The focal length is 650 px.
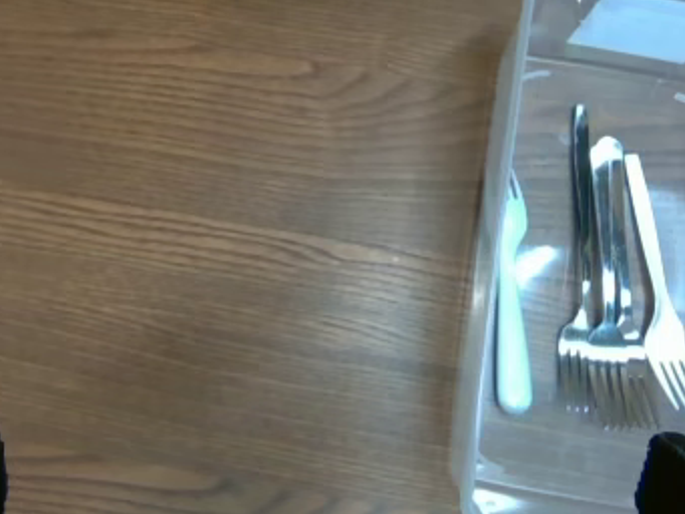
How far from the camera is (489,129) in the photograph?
1.485 feet

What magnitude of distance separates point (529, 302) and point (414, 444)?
11.9 cm

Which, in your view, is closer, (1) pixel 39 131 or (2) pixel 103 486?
(2) pixel 103 486

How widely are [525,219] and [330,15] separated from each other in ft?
0.653

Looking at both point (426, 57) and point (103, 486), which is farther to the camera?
point (426, 57)

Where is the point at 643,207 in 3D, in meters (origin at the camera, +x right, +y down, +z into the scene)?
(0.202, -0.033, 0.441)

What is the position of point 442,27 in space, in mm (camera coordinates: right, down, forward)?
(72, -165, 462)

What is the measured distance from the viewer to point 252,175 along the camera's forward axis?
1.450 ft

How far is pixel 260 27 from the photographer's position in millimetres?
457

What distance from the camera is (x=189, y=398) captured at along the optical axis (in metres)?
0.421

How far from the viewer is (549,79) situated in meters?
0.456

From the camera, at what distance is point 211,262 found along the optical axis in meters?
0.433

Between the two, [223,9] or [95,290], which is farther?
[223,9]

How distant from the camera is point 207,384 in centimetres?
42.2

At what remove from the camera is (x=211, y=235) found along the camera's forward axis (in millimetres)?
435

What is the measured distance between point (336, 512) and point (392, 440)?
5.6 cm

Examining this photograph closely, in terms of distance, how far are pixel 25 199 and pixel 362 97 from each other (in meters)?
0.241

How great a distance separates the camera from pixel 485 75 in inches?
18.03

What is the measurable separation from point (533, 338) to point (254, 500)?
0.676ft

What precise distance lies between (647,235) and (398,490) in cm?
23.3

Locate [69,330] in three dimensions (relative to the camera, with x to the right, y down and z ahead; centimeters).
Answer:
(-17.9, 4.8, 42.4)
